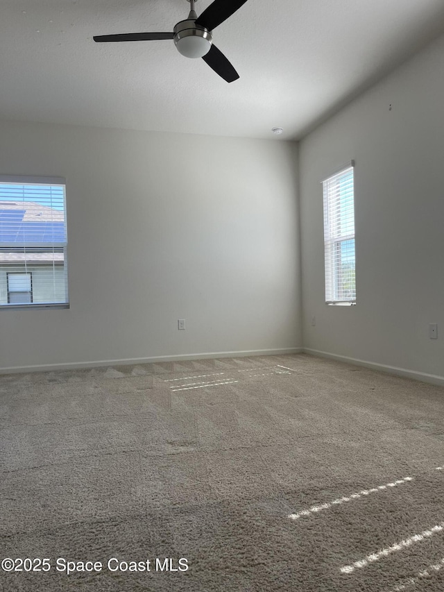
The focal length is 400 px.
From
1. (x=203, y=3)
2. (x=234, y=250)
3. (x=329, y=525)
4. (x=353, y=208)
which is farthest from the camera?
(x=234, y=250)

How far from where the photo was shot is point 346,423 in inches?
85.9

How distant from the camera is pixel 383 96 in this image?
3.52 m

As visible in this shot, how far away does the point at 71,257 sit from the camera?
427 centimetres

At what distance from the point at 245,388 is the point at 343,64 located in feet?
8.96

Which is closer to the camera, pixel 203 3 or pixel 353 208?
pixel 203 3

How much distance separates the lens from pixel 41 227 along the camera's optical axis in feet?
13.9

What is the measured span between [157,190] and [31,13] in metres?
2.13

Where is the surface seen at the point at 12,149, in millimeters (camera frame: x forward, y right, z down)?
(4137, -2170, -1514)

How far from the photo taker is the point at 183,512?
1.31 metres

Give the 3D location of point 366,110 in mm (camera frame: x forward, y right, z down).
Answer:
(3746, 1355, -1735)

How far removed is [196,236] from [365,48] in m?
2.44

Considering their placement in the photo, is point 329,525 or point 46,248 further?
point 46,248

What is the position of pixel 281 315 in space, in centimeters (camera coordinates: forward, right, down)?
(495, 73, 24)

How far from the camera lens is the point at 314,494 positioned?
4.59 feet

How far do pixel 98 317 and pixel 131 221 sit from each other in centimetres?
112

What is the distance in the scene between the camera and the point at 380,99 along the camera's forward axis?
3.55 meters

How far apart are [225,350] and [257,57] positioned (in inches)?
117

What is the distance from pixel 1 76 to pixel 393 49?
3.14 metres

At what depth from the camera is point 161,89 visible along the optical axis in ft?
11.7

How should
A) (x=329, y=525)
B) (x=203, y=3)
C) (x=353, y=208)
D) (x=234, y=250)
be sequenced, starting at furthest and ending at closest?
1. (x=234, y=250)
2. (x=353, y=208)
3. (x=203, y=3)
4. (x=329, y=525)

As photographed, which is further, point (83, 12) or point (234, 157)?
point (234, 157)

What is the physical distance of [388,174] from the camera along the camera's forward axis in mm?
3461
